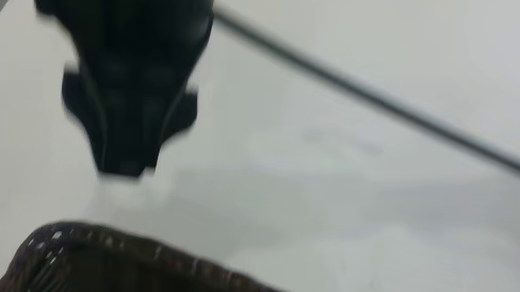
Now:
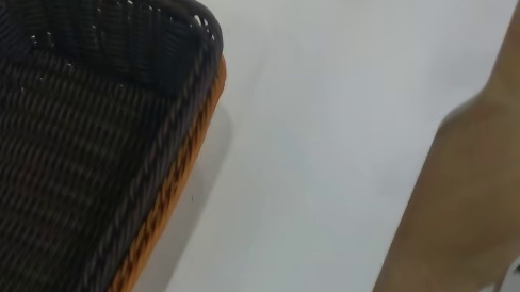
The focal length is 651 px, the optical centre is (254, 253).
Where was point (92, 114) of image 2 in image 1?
out of view
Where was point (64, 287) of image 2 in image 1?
out of view
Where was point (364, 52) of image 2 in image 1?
[445, 286]
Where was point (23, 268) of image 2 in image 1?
out of view
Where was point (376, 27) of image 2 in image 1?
[453, 256]
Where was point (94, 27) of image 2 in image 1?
out of view
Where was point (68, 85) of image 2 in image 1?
out of view
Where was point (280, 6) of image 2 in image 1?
[347, 238]
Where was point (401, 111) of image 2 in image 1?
out of view
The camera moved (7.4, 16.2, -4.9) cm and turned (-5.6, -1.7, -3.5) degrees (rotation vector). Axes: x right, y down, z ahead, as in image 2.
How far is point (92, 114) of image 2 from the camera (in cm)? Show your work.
Match in image 1: out of view, so can't triangulate
Depth ≈ 53.9 cm
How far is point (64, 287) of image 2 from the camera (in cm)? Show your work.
Match in image 1: out of view, so can't triangulate
Depth ≈ 50.1 cm
